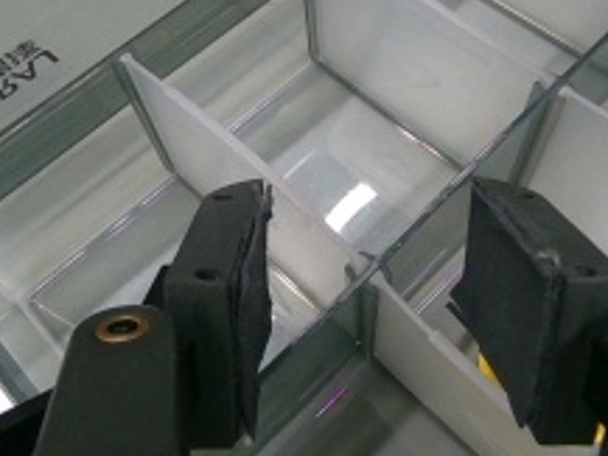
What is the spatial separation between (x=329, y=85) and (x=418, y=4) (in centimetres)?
4.6

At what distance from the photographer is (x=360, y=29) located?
0.14m

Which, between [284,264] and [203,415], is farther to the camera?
[284,264]

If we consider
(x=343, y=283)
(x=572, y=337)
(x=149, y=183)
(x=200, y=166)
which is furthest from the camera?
(x=149, y=183)

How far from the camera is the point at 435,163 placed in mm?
147

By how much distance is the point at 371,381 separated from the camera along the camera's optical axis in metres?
0.12

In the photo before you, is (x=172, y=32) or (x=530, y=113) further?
(x=172, y=32)

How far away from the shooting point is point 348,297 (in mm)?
85

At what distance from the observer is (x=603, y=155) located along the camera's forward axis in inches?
4.18

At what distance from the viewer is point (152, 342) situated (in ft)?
0.20

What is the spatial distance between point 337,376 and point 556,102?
6.7 centimetres

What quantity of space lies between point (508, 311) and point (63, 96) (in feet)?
0.28

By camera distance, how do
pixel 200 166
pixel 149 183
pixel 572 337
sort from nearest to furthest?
pixel 572 337, pixel 200 166, pixel 149 183

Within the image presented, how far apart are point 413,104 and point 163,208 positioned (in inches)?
2.52

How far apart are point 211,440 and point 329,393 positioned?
57mm

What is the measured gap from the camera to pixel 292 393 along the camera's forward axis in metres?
0.10

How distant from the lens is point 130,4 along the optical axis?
0.18 m

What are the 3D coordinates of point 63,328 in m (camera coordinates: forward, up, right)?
(0.135, -0.022, -0.053)

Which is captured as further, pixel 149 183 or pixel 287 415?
pixel 149 183

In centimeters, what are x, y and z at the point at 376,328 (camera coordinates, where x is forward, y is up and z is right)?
(10.5, -1.7, 1.3)

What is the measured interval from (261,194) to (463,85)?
0.06 m

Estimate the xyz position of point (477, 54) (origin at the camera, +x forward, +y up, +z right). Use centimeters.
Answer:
(11.4, 3.3, 3.3)

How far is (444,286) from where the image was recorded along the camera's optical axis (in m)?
0.13
